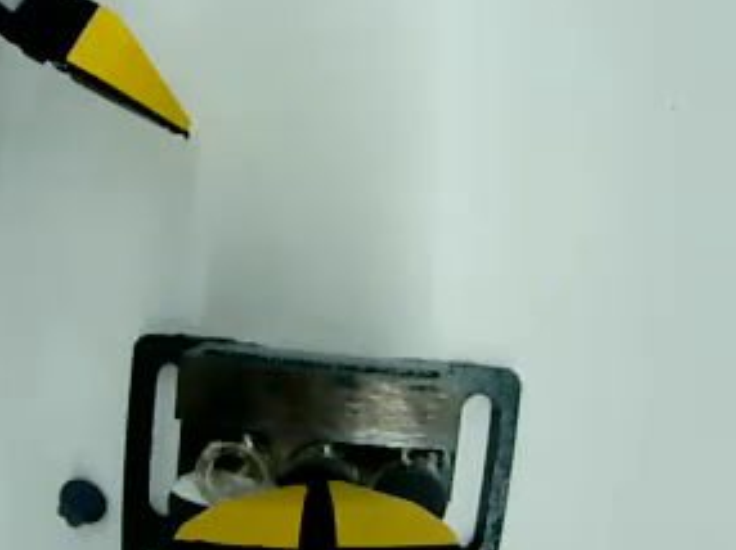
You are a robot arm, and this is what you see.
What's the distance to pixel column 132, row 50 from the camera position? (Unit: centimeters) 13.9 cm.
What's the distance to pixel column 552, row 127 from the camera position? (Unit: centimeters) 20.2 cm.
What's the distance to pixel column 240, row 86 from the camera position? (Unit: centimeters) 19.9 cm.
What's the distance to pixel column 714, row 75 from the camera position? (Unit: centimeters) 20.9 cm.
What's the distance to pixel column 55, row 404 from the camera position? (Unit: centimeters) 18.2 cm.
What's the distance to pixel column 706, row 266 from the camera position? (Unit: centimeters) 19.9 cm.
